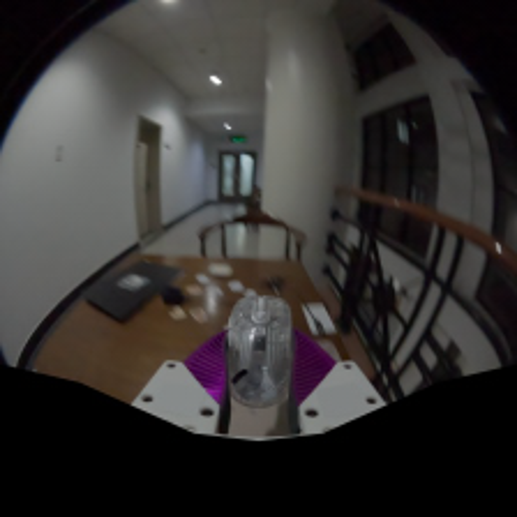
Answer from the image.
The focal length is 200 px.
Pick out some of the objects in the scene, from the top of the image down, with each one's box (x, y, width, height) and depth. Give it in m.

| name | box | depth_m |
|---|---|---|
| wooden chair | [198, 210, 109, 51] | 1.429 |
| black laptop | [83, 263, 97, 58] | 0.461 |
| small white card | [228, 282, 17, 11] | 0.592 |
| small white card | [205, 284, 19, 11] | 0.572 |
| small white card | [185, 284, 18, 11] | 0.563 |
| small white card | [302, 302, 35, 33] | 0.504 |
| small white card | [168, 307, 19, 14] | 0.456 |
| small white card | [189, 307, 19, 16] | 0.458 |

